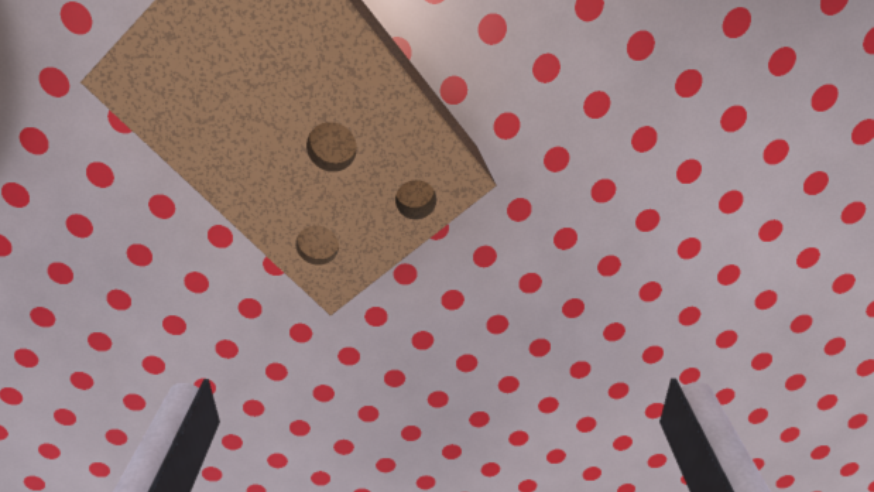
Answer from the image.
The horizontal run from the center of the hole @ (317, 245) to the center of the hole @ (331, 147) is 29 mm.
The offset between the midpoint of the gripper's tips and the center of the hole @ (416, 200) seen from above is 32 mm.
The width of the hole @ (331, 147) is 13 mm.
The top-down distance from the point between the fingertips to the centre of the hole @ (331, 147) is 53 mm.
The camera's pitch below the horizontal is 66°.
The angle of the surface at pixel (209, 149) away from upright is 90°.
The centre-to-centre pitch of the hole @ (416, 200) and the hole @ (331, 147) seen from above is 27 mm.
